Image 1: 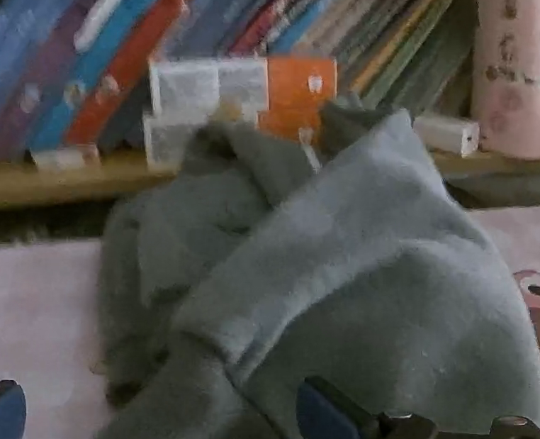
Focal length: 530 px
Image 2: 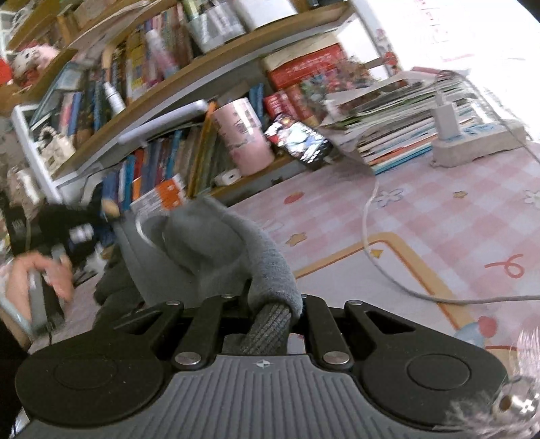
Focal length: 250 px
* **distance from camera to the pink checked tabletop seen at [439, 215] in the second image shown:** 204 mm
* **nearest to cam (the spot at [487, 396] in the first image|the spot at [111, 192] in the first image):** the spot at [487, 396] in the first image
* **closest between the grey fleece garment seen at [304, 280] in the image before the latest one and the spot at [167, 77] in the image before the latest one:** the grey fleece garment seen at [304, 280] in the image before the latest one
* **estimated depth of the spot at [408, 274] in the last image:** 171 mm
